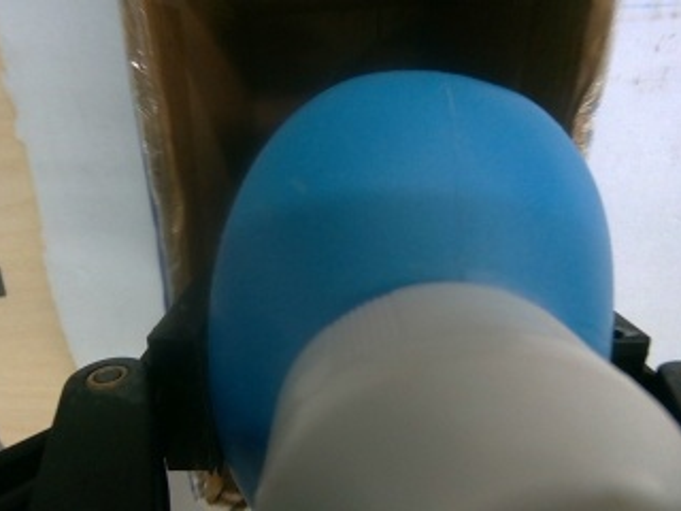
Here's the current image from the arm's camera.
The blue bottle at (x=409, y=224) appears at a camera distance of 7.8 centimeters.
The spot at pixel (x=96, y=124) and the blue bottle at (x=409, y=224) are 25.2 centimeters apart.
Straight-line distance, the spot at pixel (x=633, y=64) to the spot at pixel (x=290, y=77): 18.8 centimeters.
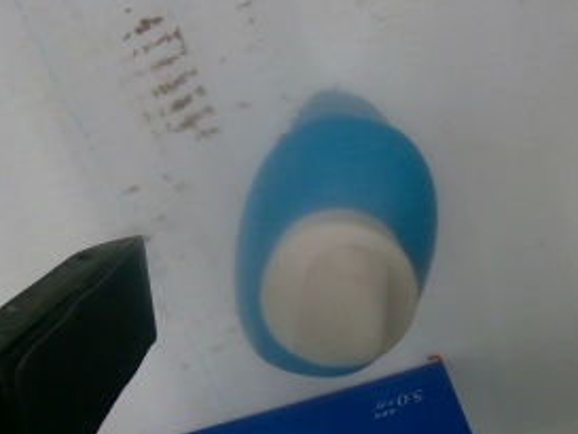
The bottle at (x=339, y=183) appears at a camera distance of 11.0 centimeters.
The bottle at (x=339, y=183) and the spot at pixel (x=185, y=87) are 18.7 centimeters apart.
Straight-line distance, the spot at pixel (x=159, y=358) to the spot at pixel (x=236, y=58): 20.4 centimeters.
